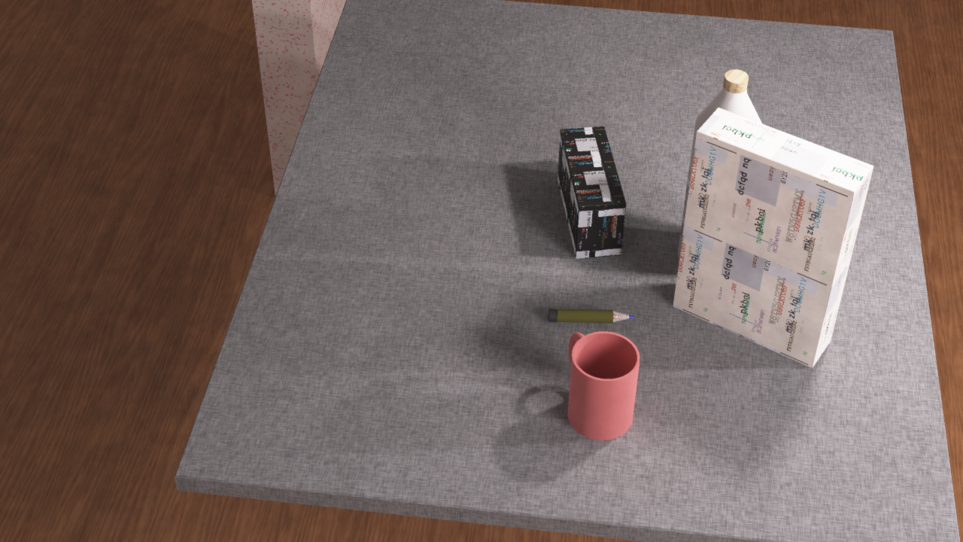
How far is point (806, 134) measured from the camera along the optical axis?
227.0 cm

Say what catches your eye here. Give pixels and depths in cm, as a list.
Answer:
- mug [602, 397]: 176.3 cm
- marker [586, 315]: 195.4 cm

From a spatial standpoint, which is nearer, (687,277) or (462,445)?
(462,445)

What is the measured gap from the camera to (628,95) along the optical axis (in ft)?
7.680

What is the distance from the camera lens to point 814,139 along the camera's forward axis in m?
2.260

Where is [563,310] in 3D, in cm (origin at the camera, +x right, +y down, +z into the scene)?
(11.1, 5.3, 195.8)

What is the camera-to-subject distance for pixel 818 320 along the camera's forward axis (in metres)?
1.851

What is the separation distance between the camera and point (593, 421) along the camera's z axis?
1.795 m

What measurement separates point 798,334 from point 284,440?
67.4 centimetres

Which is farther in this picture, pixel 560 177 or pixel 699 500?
pixel 560 177

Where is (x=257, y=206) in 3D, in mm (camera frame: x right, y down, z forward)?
(-502, -144, 3258)

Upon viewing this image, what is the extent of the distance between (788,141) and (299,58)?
1472 millimetres

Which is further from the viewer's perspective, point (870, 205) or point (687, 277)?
point (870, 205)

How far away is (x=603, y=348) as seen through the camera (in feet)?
5.967

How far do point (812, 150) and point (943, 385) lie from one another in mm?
1290

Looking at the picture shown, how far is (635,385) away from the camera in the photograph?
1.783 meters

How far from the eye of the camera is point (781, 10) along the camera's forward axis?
3.844 meters

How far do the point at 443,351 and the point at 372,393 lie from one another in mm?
118
